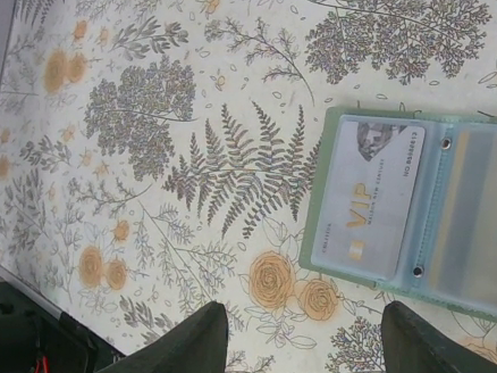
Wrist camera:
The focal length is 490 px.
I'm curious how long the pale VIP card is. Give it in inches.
3.5

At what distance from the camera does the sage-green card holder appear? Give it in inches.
10.1

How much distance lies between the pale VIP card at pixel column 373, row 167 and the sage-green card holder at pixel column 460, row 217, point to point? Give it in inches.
2.3

